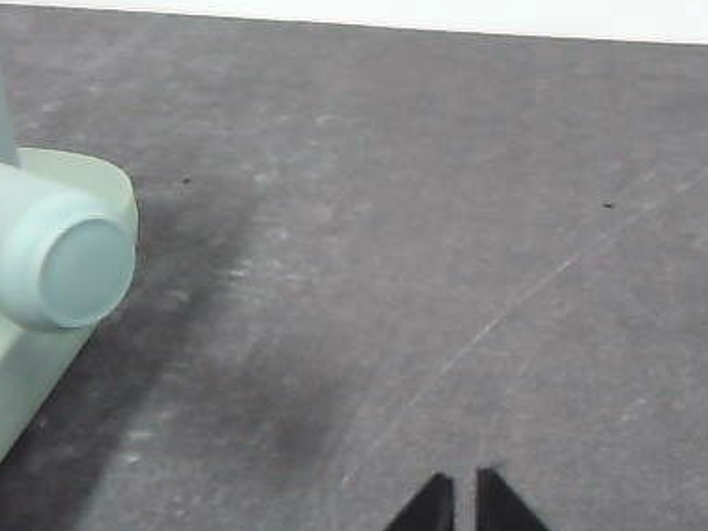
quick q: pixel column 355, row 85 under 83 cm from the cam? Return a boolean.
True
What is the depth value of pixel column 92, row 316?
19.5 cm
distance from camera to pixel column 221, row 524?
26.6 cm
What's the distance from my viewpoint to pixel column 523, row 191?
45.4 cm
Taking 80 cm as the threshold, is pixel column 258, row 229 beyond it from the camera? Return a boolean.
False
